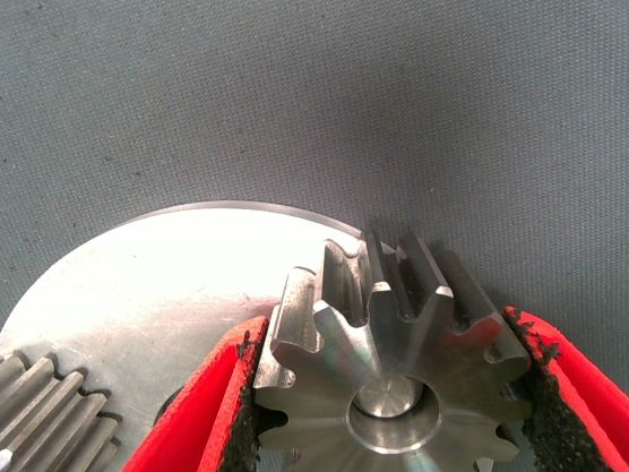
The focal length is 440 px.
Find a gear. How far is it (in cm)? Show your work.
Position in the image: (390, 359)
Endpoints: (260, 361), (528, 361)
Span in pixels = 528 - 260 = 268 px
True span ~ 4.7 cm
Depth = focal length * true span / span in pixels = 440 * 4.7 / 268 = 7.7 cm
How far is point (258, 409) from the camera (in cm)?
7.8
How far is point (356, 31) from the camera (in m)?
0.092
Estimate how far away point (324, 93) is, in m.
0.095
